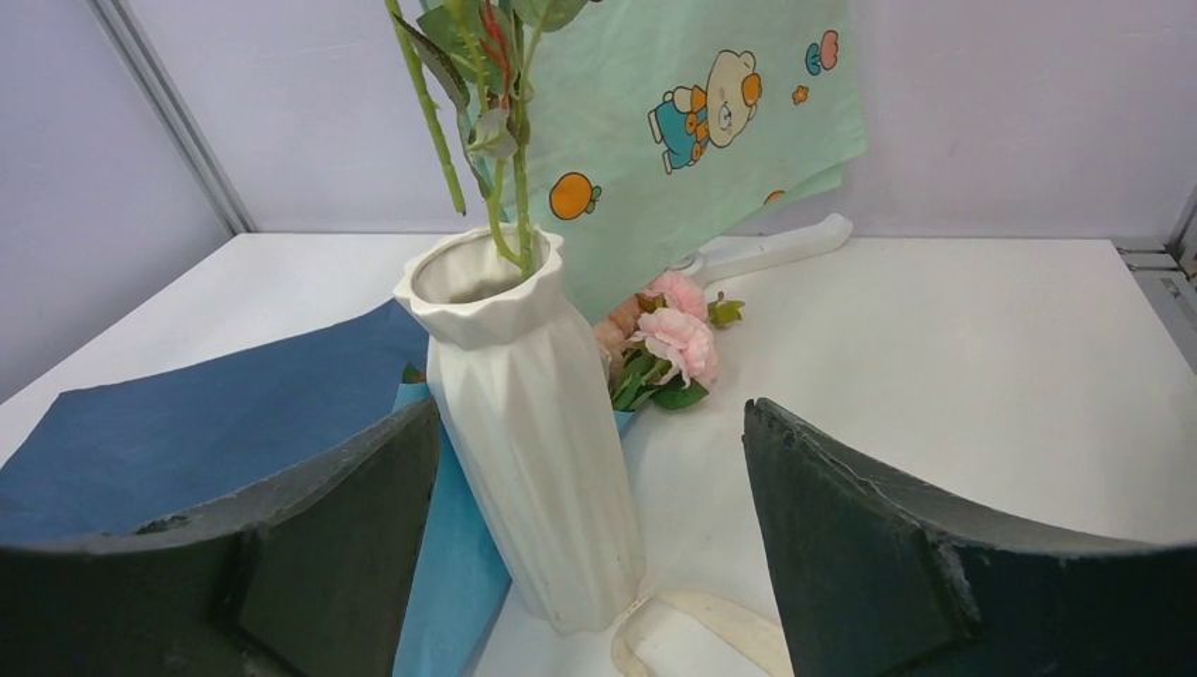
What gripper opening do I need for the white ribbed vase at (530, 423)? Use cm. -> 7.1 cm
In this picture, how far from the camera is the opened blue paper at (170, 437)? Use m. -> About 0.568 m.
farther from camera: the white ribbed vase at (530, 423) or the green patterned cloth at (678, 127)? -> The green patterned cloth is further away.
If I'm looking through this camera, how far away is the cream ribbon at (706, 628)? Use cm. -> I'd estimate 35.5 cm.
